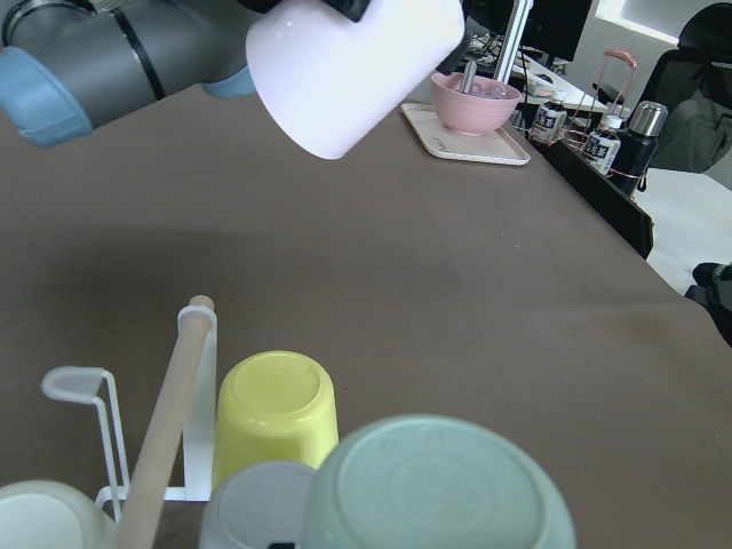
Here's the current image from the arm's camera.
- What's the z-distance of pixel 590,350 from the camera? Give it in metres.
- 0.596 m, roughly.
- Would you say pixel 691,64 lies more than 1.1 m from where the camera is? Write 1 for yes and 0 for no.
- 1
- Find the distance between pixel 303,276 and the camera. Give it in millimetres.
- 628 mm from the camera.
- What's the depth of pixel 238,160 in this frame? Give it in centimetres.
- Maybe 86.7 cm.
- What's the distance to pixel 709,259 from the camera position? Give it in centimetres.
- The depth is 106.3 cm.
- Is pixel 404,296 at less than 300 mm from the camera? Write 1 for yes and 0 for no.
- 0
